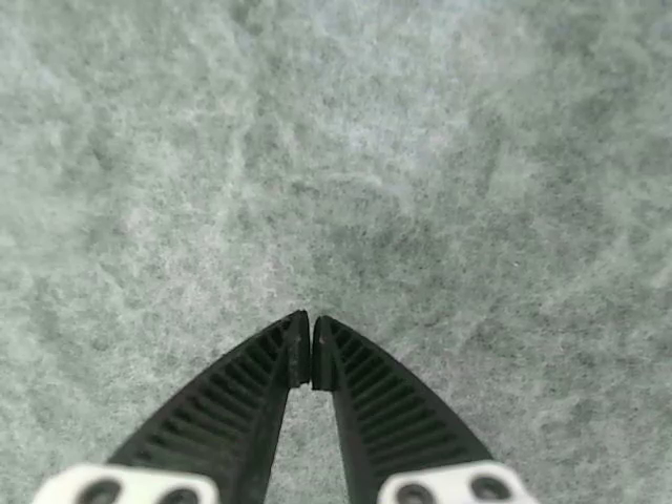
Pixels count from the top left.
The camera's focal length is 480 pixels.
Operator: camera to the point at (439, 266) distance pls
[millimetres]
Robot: approximately 135 millimetres
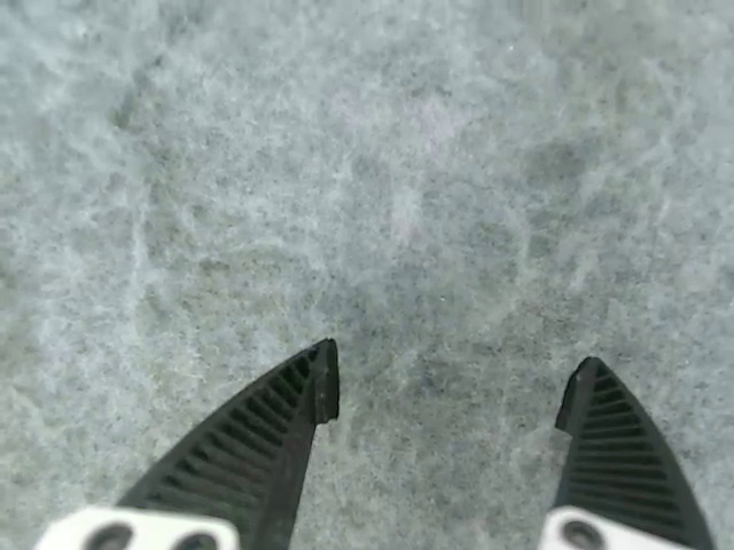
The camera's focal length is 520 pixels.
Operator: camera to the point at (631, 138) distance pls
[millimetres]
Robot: approximately 148 millimetres
